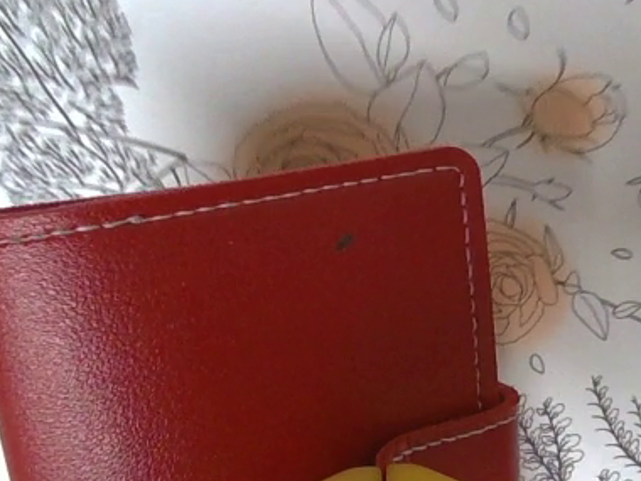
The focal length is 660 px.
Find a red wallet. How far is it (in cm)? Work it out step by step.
Pixel: (203, 350)
Edges: (0, 437), (491, 321)
Size in the image = √((491 - 0)² + (437 - 321)²) = 505 px
Real size ≈ 7.7 cm
Distance = focal length × real size / size in the image = 660 × 7.7 / 505 = 10.1 cm
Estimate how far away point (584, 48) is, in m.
0.136
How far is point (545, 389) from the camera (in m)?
0.145
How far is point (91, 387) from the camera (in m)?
0.091
